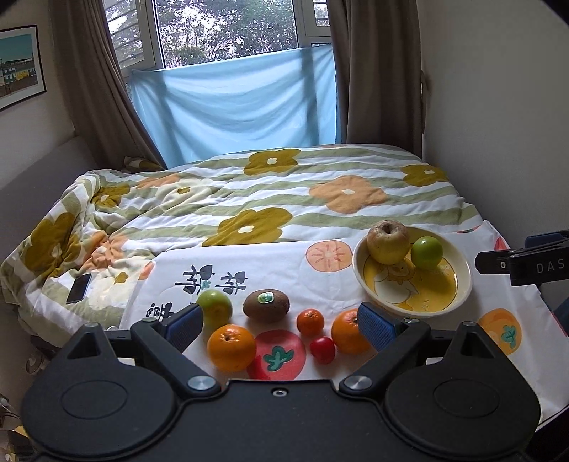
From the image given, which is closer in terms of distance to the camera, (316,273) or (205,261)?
(316,273)

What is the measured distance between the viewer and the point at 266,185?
3.562ft

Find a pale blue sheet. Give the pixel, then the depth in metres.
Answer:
[234,106], 1.464 metres

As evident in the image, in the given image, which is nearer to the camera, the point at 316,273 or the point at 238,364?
the point at 238,364

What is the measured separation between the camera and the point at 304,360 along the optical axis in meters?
0.312

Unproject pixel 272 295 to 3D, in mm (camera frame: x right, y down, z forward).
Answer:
(-9, 66, 354)

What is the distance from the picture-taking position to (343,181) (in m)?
1.039

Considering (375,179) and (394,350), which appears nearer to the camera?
(394,350)

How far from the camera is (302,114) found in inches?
59.61

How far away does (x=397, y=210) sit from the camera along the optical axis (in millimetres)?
851

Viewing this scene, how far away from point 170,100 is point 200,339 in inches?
63.33

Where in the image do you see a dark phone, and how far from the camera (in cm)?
(79,288), 71.6 cm

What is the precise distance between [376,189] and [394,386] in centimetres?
100.8

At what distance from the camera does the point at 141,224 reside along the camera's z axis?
999 millimetres

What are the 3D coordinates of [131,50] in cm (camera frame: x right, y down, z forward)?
(-95.6, -126.2, 114.8)

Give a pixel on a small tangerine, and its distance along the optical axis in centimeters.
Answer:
[310, 321], 32.7 centimeters

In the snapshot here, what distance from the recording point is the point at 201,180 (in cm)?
119.6

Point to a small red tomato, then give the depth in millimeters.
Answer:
(323,349), 298 millimeters

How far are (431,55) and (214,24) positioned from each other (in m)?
1.257

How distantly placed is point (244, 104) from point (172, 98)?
0.470m

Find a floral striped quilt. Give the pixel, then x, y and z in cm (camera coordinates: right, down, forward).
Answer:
(284, 192), at (2.0, -21.0, 100.8)

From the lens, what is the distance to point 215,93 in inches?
55.25

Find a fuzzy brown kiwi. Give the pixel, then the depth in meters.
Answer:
[266,305], 0.346 meters
